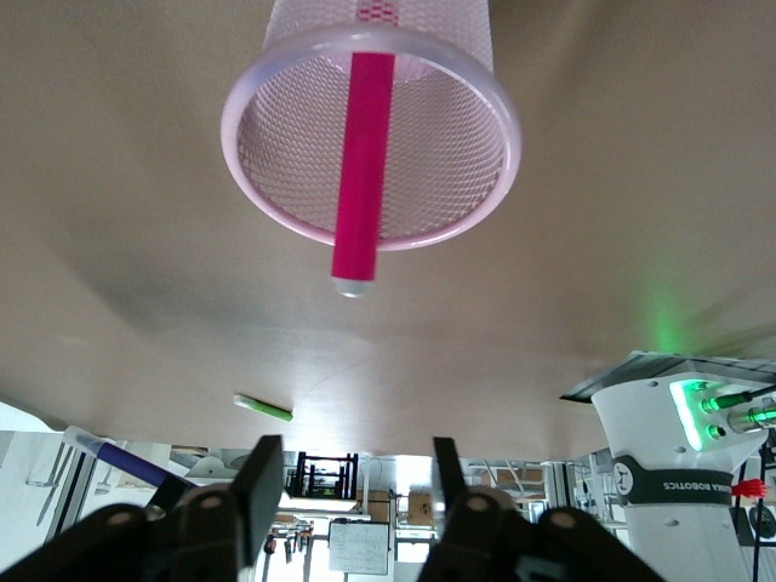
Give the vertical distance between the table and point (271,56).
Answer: 93 mm
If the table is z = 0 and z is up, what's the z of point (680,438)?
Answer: 81 mm
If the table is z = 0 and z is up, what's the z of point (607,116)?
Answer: 0 mm
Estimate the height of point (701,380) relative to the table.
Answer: 20 mm
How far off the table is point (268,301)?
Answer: 0 mm
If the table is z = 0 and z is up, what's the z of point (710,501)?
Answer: 145 mm
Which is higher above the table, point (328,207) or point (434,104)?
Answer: Point (328,207)
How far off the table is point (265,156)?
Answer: 83 mm
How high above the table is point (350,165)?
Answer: 90 mm
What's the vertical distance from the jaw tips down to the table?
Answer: 173 mm
